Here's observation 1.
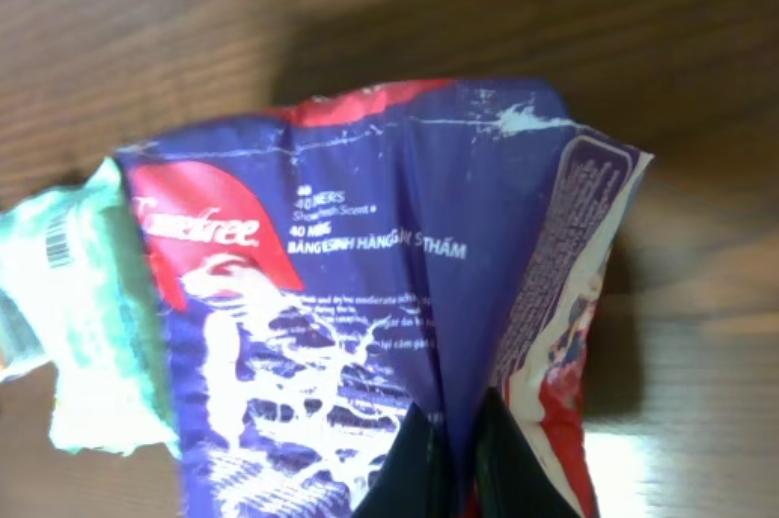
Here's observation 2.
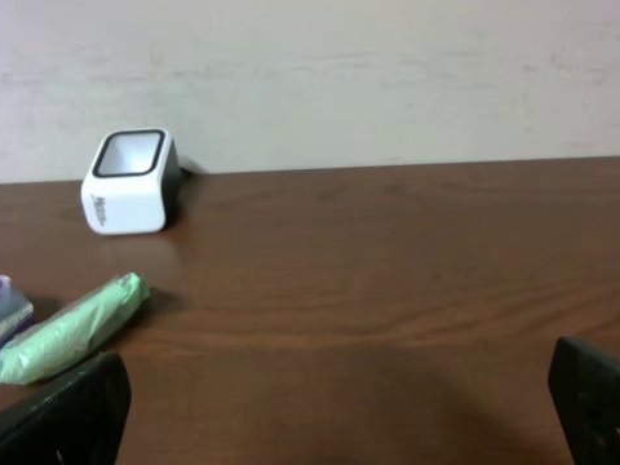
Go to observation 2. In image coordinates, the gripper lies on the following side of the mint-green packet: right.
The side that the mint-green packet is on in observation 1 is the left.
